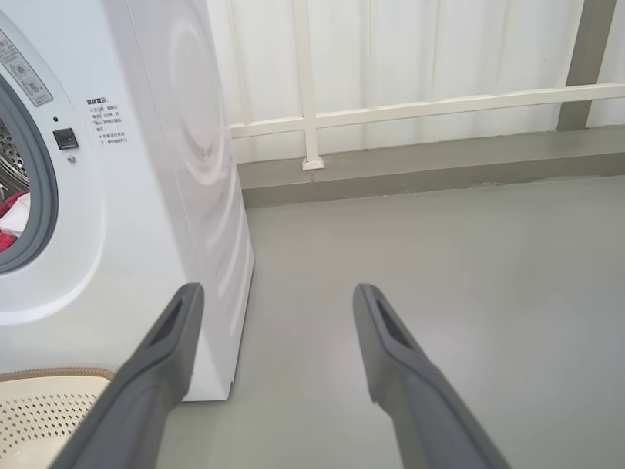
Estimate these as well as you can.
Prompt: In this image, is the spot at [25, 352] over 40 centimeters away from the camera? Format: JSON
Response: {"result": true}

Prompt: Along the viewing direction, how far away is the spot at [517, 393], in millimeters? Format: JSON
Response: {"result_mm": 593}

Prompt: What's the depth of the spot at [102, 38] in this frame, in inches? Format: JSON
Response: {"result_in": 12}

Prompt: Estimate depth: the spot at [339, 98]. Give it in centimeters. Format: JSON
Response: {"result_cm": 119}

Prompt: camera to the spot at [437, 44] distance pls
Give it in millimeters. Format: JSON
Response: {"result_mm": 1077}

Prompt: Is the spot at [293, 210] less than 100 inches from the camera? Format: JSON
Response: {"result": true}

